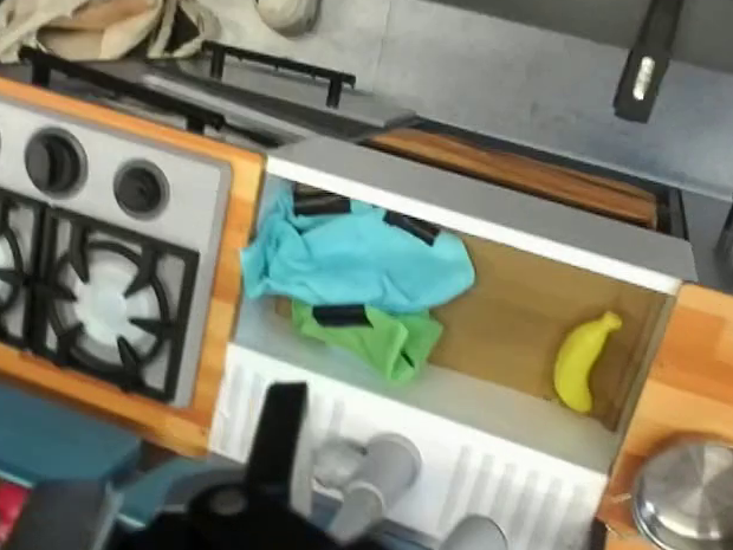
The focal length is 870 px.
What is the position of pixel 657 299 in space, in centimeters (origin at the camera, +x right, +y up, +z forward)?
(23.6, -2.0, 69.4)

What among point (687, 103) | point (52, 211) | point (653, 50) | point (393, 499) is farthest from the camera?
point (687, 103)

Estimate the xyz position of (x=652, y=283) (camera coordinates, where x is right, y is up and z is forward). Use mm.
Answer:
(215, -6, 644)

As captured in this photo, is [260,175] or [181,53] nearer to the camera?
[260,175]

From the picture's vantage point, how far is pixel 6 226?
775 mm

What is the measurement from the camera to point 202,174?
704mm

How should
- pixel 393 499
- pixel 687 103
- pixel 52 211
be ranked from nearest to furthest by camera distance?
pixel 393 499 → pixel 52 211 → pixel 687 103

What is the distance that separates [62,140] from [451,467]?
1.377ft

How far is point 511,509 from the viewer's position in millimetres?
684

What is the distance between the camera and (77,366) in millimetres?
793

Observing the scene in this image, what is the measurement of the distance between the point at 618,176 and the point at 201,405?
60.1 centimetres

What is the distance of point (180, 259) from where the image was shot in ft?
2.402

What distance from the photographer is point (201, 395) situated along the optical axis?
77.4 cm

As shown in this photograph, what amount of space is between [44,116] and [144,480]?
31.9 cm

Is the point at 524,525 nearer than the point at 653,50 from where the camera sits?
No

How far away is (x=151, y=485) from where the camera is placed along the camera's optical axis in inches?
29.39

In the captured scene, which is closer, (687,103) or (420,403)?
(420,403)

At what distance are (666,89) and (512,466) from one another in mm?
708

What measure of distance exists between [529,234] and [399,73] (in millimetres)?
680

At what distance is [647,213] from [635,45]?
491 mm

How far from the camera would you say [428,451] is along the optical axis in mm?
700

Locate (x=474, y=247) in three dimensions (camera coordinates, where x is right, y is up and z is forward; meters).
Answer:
(0.095, 0.023, 0.759)

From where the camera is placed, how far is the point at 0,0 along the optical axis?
4.336 ft
